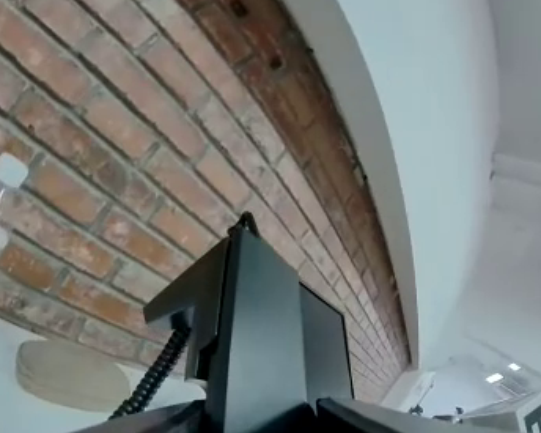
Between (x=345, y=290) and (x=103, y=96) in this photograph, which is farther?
(x=345, y=290)

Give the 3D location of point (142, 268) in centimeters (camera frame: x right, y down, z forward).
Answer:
(-21.4, 7.8, 36.1)

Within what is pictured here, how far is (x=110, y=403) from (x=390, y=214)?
2.533ft

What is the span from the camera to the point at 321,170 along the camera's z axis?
584 millimetres

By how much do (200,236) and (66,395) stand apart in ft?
1.048

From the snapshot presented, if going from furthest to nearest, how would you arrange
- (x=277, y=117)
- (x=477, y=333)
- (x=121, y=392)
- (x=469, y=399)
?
(x=469, y=399), (x=477, y=333), (x=277, y=117), (x=121, y=392)

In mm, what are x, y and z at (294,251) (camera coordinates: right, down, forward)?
(60, 83, 581)

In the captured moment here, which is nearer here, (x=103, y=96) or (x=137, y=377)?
(x=103, y=96)

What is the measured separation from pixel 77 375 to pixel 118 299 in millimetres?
152

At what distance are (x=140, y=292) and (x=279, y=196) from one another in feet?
1.087

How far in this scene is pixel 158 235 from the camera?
373 mm

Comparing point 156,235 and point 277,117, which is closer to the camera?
point 156,235

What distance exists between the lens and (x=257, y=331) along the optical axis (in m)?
0.096

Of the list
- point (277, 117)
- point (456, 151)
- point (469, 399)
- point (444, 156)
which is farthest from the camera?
point (469, 399)

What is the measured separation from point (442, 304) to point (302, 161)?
1.636 meters

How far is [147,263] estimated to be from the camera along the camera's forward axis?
36.7 cm

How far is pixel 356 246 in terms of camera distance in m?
0.752

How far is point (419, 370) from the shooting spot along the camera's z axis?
2.061 metres

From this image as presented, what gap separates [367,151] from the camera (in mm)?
562

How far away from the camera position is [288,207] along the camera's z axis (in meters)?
0.542

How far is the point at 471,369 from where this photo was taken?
11.275 ft

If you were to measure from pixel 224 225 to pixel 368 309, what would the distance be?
0.808 meters

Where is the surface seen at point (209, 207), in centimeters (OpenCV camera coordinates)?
(-10.7, -1.9, 42.5)
